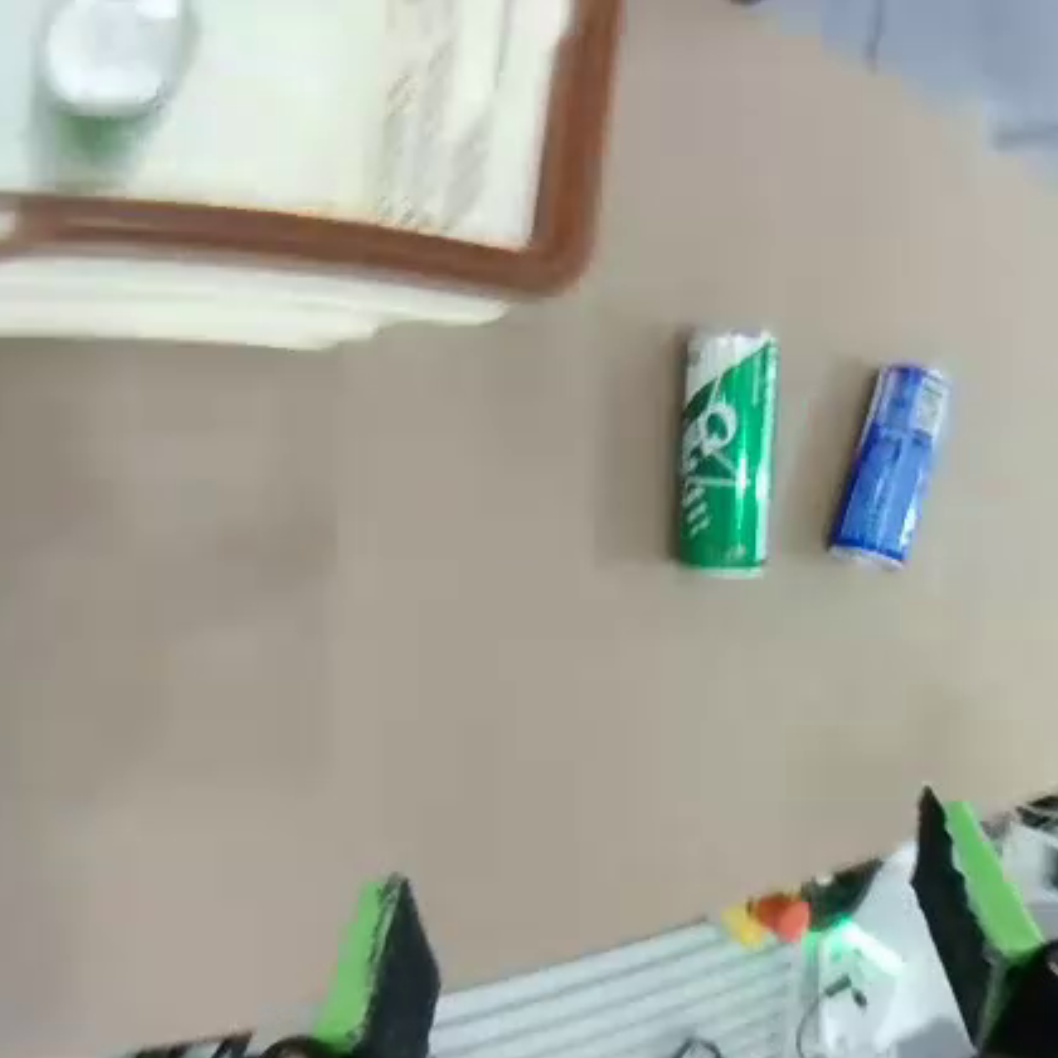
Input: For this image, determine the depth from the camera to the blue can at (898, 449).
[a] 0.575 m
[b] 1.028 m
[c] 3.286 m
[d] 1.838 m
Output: [a]
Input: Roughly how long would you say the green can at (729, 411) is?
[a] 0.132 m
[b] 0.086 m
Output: [a]
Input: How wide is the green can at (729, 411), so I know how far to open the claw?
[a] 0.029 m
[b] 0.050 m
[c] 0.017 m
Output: [b]
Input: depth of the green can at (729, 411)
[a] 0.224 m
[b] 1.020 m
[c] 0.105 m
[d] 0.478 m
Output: [d]
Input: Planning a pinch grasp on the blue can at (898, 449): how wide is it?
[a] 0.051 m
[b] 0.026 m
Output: [a]
